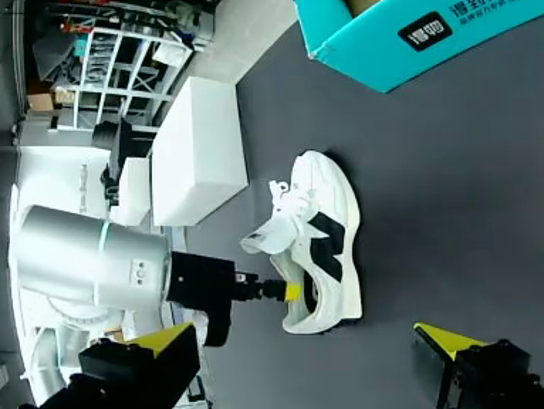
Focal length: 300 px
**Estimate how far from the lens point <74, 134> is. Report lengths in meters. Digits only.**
4.22

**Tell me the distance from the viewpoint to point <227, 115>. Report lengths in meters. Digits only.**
0.74

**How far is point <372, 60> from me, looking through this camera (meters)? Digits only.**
0.33

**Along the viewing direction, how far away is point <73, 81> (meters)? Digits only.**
3.12

